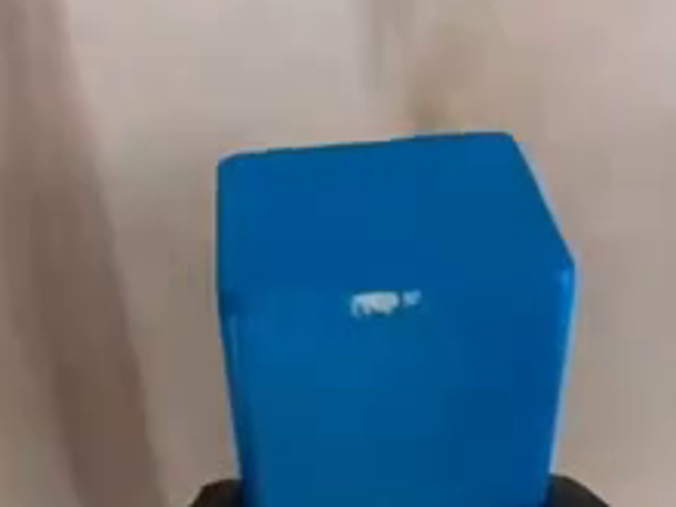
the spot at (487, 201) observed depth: 8.8 cm.
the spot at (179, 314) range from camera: 12.8 cm.
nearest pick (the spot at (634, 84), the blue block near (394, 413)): The blue block near (394, 413).
